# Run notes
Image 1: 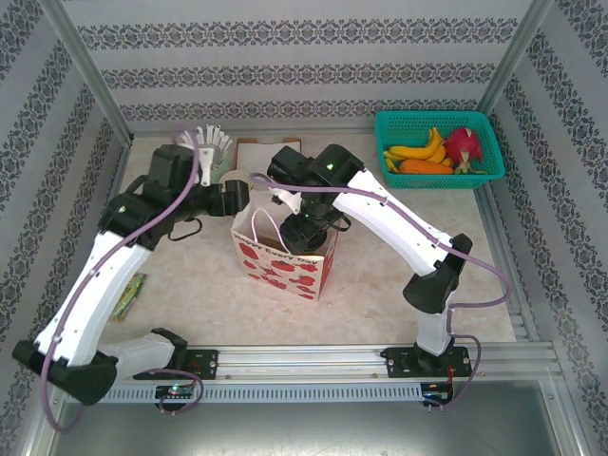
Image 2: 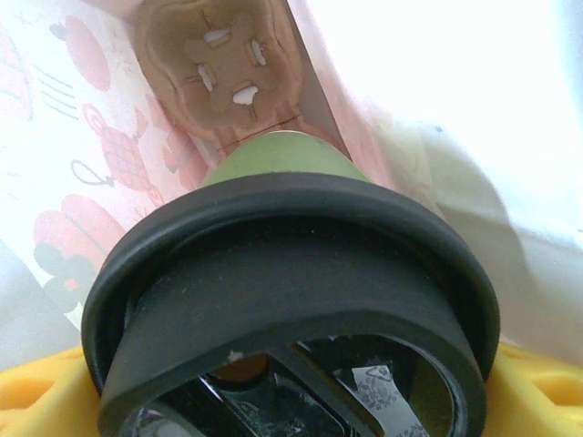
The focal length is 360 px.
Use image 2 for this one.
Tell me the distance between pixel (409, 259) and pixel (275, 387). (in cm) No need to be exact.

About 4 cm

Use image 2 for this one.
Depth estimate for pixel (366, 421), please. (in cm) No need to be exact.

About 8 cm

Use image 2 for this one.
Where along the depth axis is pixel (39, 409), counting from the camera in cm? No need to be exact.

About 6 cm

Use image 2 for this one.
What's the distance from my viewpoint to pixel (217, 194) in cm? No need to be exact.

About 6 cm

